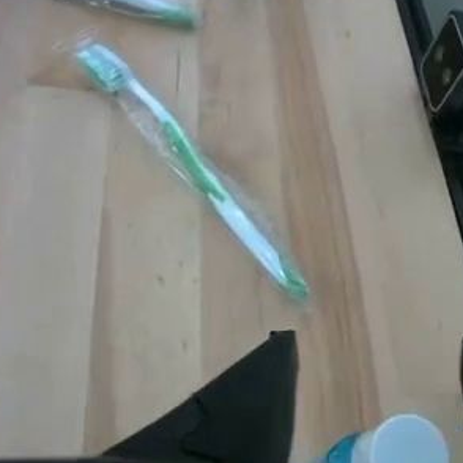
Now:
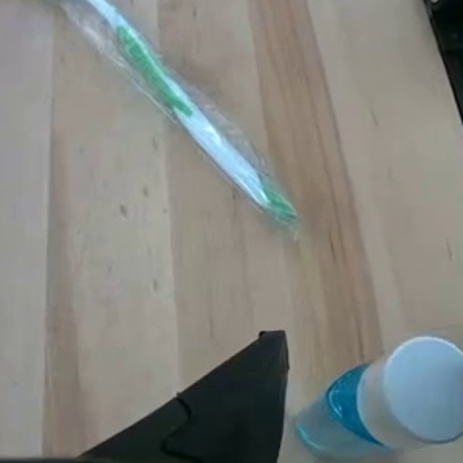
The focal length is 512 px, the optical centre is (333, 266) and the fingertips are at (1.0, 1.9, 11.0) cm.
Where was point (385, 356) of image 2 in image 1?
[375, 427]
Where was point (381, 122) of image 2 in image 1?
[386, 213]
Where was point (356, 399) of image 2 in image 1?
[351, 461]
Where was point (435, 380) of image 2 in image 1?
[413, 450]
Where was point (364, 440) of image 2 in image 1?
out of view
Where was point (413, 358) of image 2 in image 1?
[396, 431]
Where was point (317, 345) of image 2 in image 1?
[321, 408]
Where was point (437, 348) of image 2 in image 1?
[415, 425]
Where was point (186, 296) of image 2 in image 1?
[210, 359]
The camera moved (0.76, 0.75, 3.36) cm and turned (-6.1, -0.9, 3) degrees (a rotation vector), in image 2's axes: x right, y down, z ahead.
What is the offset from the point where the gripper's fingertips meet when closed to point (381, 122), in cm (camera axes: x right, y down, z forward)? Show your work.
In image 1: (386, 213)
Lens distortion: small
With the camera's turn undone = (386, 213) rotated by (6.1, 0.9, -3) degrees = (391, 154)
Disparity in y = 154 − 122 = 32 px
Pixels from centre = 154 − 266 = -112 px
Depth = (focal length × move down − pixels from centre × move ahead) / disparity = (512 × 0.75 − (-112) × 3.36) / 32 = (384 − (-376.32)) / 32 = 760.32 / 32 = 23.8 cm
Right of the camera = (x − centre x) × depth / focal length = (381 − 333) × 23.8 / 512 = 2.2 cm
Down from the camera = (y − centre y) × depth / focal length = (122 − 266) × 23.8 / 512 = -6.7 cm
Offset = (right, down, depth) − fingertips = (2.2, -6.7, 23.8) − (1.0, 1.9, 11.0) = (1.2, -8.6, 12.8) cm
Between the fingers? no
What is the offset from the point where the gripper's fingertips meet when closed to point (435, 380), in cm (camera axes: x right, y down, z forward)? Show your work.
In image 1: (413, 450)
Lens distortion: small
With the camera's turn undone = (413, 450) rotated by (6.1, 0.9, -3) degrees = (426, 386)
Disparity in x = 426 − 435 = -9 px, too small to triangulate
Estimated depth ≈ 10.8 cm
Right of the camera = (x − centre x) × depth / focal length = (435 − 333) × 10.8 / 512 = 2.2 cm
Down from the camera = (y − centre y) × depth / focal length = (380 − 266) × 10.8 / 512 = 2.4 cm
Offset = (right, down, depth) − fingertips = (2.2, 2.4, 10.8) − (1.0, 1.9, 11.0) = (1.2, 0.5, -0.2) cm
Between the fingers? yes
